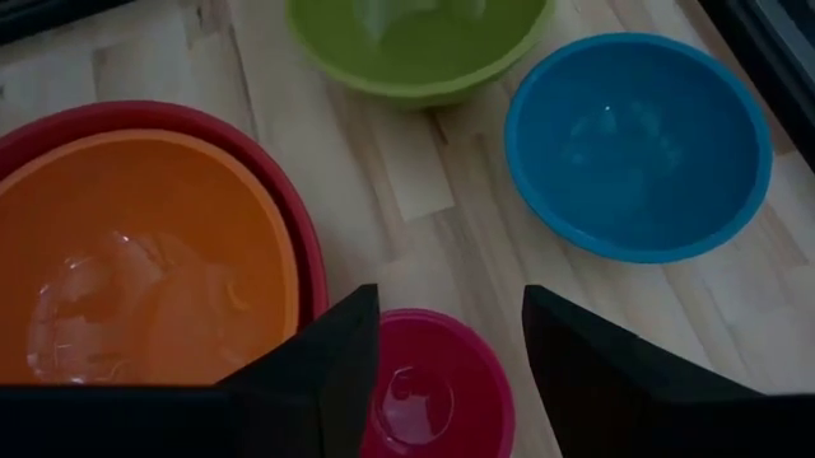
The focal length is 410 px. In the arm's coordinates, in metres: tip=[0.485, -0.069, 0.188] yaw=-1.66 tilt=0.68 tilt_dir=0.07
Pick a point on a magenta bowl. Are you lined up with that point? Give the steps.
Magenta bowl: at (433, 389)
Where the gripper would land, going straight down: (457, 334)
Offset right in the image ≈ -0.016 m
Offset up in the image ≈ -0.034 m
Image right, in the arm's axes = (cos(yaw), sin(yaw)) = (cos(-1.66), sin(-1.66)) = (-0.089, -0.996)
Image up, in the arm's axes = (-sin(yaw), cos(yaw)) = (0.996, -0.089)
Move = offset right × image right + offset up × image up = -0.016 × (-0.089, -0.996) + (-0.034) × (0.996, -0.089) = (-0.032, 0.019) m
Target = tip + move = (0.485, -0.069) + (-0.032, 0.019) = (0.453, -0.050) m
Distance to move = √((-0.032)² + 0.019²) = 0.037 m
Lined up (within 0.02 m)? 0.037 ≥ 0.02, so no
